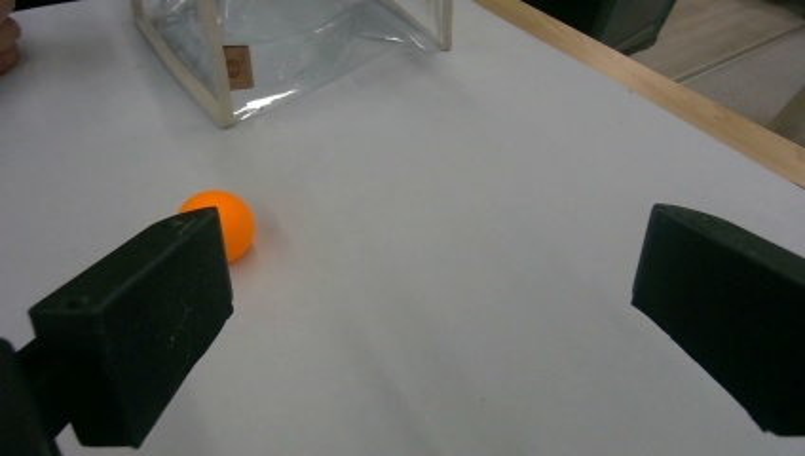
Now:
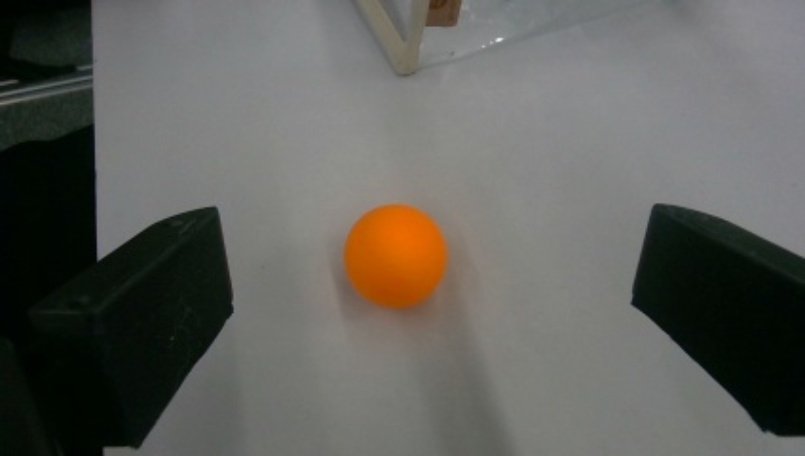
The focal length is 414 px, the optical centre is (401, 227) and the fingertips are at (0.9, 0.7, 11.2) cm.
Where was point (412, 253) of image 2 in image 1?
[229, 221]
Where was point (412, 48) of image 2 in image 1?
[225, 105]
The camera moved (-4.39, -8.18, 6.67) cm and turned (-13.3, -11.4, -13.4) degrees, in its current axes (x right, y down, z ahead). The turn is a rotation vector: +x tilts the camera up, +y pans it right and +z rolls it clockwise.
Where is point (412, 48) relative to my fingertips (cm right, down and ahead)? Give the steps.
Match in image 1: (225, 105)
Lens distortion: small
Without the rotation = (225, 105) rotated by (13.3, 11.4, 13.4) degrees = (347, -29)
Disparity in y = -29 − 48 = -77 px
Pixels from centre = -29 − 227 = -256 px
Depth = (focal length × move down − pixels from centre × move ahead) / disparity = (414 × (-8.18) − (-256) × 6.67) / (-77) = (-3386.52 − (-1707.52)) / (-77) = -1679 / (-77) = 21.8 cm
Right of the camera = (x − centre x) × depth / focal length = (412 − 401) × 21.8 / 414 = 0.6 cm
Down from the camera = (y − centre y) × depth / focal length = (48 − 227) × 21.8 / 414 = -9.4 cm
Offset = (right, down, depth) − fingertips = (0.6, -9.4, 21.8) − (0.9, 0.7, 11.2) = (-0.3, -10.1, 10.6) cm
Between the fingers? no
